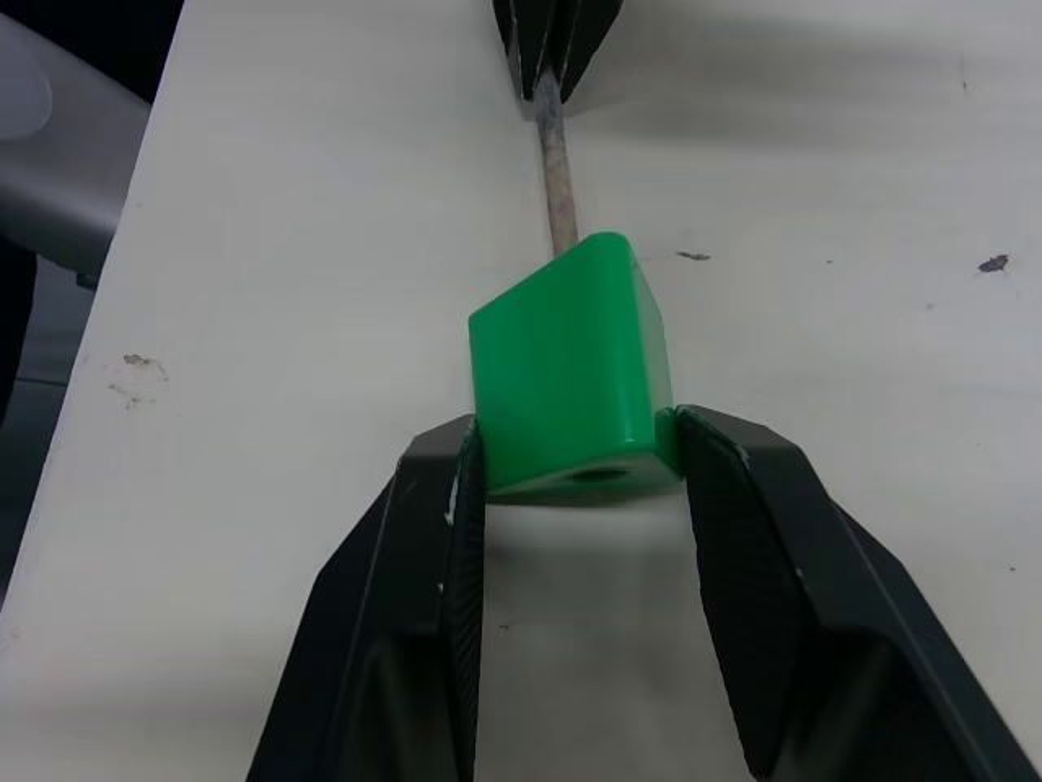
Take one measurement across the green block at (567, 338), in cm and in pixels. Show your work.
Physical size: about 3.3 cm
Opposite edges: (559, 257), (583, 489)
Apparent size = sqrt((583 - 559)^2 + (489 - 257)^2) = 233 px
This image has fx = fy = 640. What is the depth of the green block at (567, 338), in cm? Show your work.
Distance from the camera = focal length * physical size / apparent size = 640 * 3.3 / 233 = 9.1 cm
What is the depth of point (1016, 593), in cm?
9.9
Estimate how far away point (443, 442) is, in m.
0.085
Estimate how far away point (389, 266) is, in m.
0.111
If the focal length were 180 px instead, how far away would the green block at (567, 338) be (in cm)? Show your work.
Distance from the camera = focal length * physical size / apparent size = 180 * 3.3 / 233 = 2.5 cm
